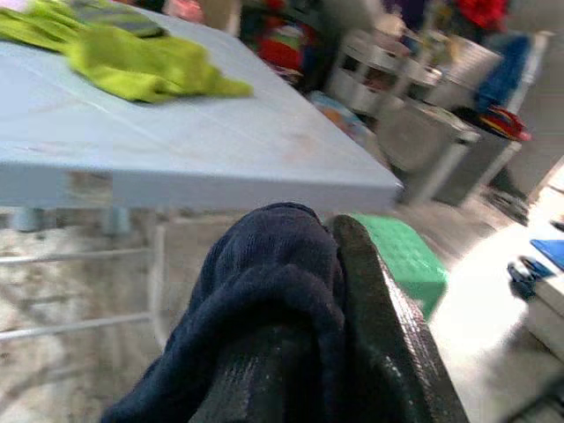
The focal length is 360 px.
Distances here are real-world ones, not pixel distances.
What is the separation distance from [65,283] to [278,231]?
113.3 cm

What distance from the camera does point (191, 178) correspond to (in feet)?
1.023

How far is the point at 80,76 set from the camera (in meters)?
0.396

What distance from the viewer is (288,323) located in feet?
0.197

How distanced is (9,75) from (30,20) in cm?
16.1

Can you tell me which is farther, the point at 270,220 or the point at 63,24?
the point at 63,24

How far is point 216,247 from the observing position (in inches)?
3.31

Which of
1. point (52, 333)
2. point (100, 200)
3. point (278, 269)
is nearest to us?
point (278, 269)

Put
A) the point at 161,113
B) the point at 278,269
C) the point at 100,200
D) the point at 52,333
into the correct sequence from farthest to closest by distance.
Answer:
the point at 52,333 → the point at 161,113 → the point at 100,200 → the point at 278,269

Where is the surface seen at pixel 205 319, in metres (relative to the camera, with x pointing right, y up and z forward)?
(-0.014, -0.019, 0.062)

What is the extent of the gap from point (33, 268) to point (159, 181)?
953 mm

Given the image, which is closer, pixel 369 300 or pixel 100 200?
pixel 369 300

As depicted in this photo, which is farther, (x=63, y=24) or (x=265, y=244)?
(x=63, y=24)

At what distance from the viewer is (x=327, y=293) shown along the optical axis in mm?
63

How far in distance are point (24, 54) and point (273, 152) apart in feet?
0.977

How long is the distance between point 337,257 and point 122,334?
1016 millimetres

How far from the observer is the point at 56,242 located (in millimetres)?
1105

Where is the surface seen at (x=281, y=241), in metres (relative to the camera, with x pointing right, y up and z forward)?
(0.000, -0.006, 0.068)

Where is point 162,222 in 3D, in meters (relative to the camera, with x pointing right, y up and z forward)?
(-0.284, -0.034, 0.840)

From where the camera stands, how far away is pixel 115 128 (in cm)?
33.2

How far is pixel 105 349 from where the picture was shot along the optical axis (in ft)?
2.931

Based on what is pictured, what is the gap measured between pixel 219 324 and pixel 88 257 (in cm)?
119.8

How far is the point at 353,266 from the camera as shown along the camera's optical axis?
73mm
